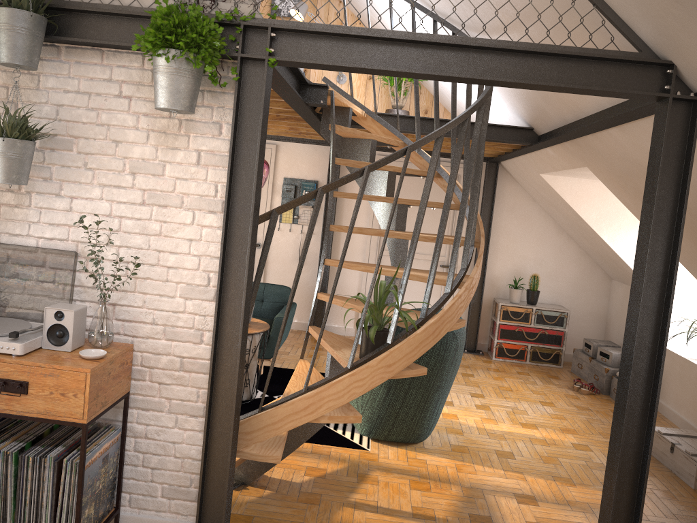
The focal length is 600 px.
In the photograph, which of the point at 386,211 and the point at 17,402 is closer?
the point at 17,402

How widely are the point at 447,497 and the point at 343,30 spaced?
110 inches

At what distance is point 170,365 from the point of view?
2.93m

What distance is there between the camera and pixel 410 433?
14.3 feet

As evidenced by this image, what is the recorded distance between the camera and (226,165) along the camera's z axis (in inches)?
112

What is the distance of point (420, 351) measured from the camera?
10.6 ft

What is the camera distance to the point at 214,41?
260 centimetres

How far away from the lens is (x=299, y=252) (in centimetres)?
761

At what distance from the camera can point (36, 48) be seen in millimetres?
2679

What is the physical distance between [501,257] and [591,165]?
2.99 metres

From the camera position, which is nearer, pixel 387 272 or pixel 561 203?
pixel 387 272

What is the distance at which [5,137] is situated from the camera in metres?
2.63

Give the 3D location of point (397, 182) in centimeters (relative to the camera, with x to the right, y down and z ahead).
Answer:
(61, -67, 750)

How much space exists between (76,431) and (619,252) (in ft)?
17.4

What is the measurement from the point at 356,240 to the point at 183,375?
15.7ft

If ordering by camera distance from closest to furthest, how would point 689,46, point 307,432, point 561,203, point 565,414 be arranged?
1. point 689,46
2. point 307,432
3. point 565,414
4. point 561,203

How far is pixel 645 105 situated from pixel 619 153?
1135 mm

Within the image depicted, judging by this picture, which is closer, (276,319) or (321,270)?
(321,270)

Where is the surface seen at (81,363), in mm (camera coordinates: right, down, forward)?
(-1120, 537, 2527)

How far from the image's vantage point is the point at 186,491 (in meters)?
2.96

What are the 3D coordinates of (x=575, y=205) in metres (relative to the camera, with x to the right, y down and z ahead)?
(2.32, -0.31, 6.17)

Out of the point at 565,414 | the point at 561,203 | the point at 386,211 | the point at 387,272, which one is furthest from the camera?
the point at 561,203

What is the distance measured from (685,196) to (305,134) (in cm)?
454
